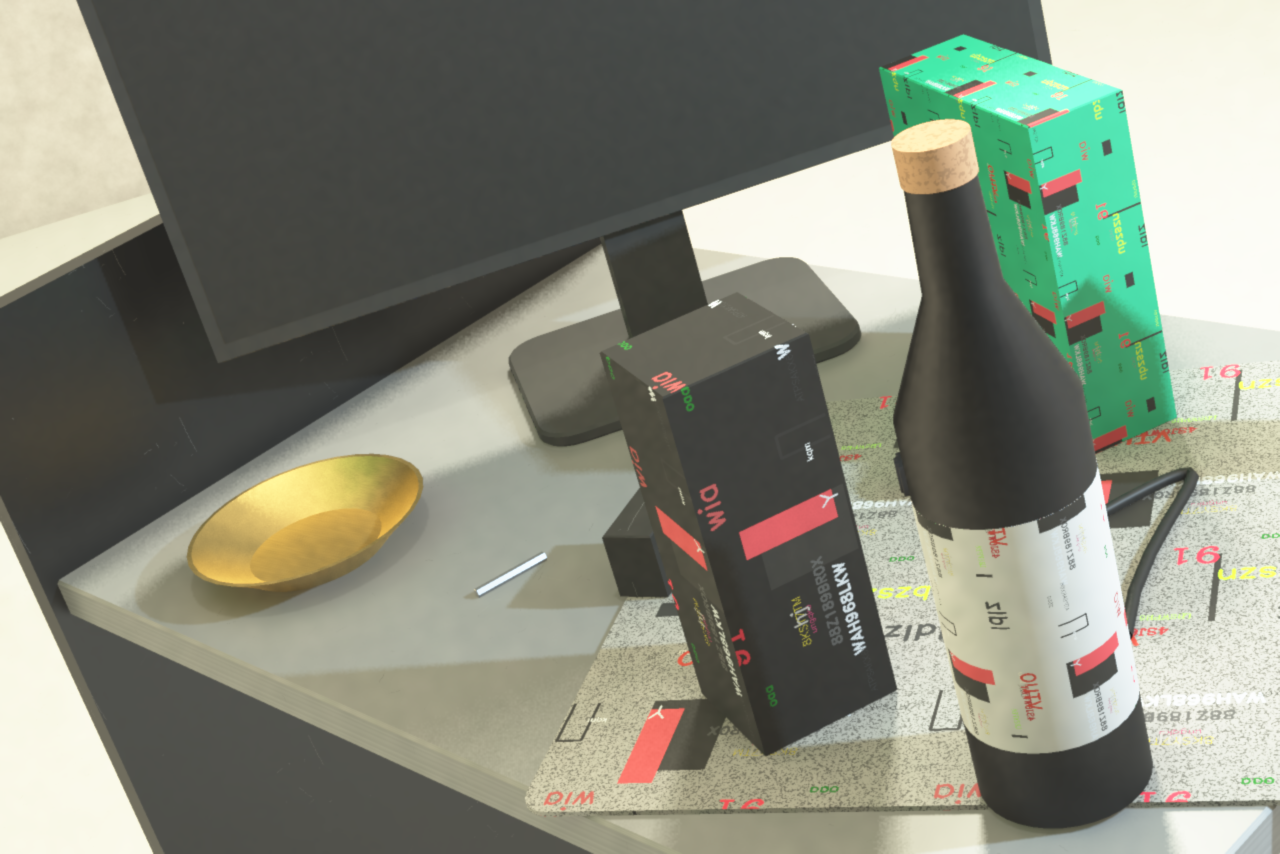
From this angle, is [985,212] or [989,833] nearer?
[985,212]

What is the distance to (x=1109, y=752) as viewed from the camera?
0.873m

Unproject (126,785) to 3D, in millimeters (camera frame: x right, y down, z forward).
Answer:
(-349, 244, 1428)

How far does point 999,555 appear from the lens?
2.711ft

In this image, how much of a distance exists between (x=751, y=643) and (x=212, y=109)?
533 millimetres

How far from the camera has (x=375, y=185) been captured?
131.9 centimetres

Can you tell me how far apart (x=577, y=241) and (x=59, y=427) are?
0.351m

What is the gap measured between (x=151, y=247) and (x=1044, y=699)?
2.410 ft

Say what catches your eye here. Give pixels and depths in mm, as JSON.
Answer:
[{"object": "monitor", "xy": [500, 151], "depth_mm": 1327}, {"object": "box", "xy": [1057, 214], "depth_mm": 1087}]

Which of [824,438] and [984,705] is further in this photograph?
[824,438]

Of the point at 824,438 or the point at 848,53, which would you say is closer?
the point at 824,438

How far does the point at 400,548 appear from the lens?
1271 mm

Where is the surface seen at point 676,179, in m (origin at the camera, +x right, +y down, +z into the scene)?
(0.024, -0.160, 1.359)

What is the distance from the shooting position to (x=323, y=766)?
152.6 cm

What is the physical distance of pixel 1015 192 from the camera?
110.5 centimetres

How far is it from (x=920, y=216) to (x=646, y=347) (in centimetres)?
19.4

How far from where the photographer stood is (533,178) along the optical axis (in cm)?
133.9

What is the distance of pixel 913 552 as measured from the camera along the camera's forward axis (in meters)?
1.109
